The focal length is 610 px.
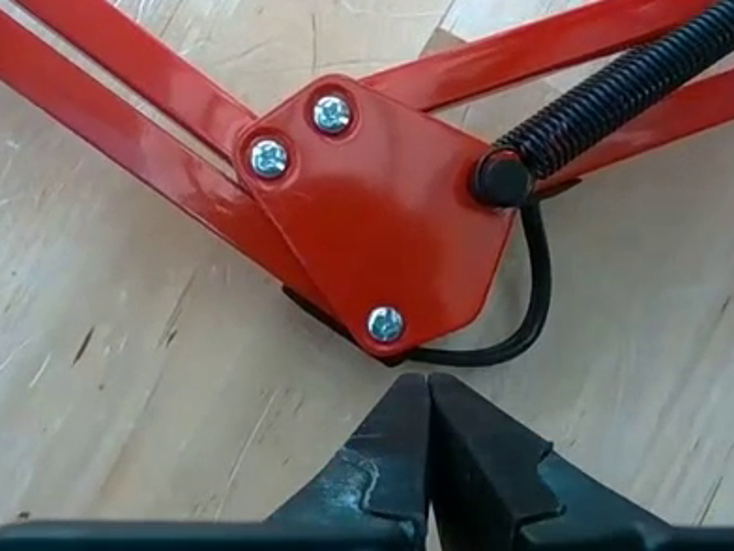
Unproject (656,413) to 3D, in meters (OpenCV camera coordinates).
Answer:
(0.068, 0.032, 0.140)

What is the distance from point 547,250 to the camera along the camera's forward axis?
5.34 inches

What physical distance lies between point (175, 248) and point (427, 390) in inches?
2.87

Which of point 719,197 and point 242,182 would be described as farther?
point 719,197

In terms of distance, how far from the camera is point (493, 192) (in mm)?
111

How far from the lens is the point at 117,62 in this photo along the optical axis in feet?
0.381

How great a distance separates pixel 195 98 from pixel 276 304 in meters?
0.047

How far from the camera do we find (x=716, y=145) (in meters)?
0.157

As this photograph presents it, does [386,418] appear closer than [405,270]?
Yes

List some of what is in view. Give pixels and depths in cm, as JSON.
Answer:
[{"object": "black coil spring", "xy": [654, 59], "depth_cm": 11.2}]

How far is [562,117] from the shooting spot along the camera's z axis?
11.2cm

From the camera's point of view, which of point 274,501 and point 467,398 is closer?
point 467,398

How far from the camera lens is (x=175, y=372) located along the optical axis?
13.4 centimetres

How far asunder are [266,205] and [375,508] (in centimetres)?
6.6

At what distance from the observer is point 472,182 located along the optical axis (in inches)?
4.45

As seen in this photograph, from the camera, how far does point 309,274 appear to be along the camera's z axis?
11.2 cm

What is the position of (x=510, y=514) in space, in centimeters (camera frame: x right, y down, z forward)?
(1.5, 2.4, 6.0)

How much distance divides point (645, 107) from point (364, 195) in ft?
0.182
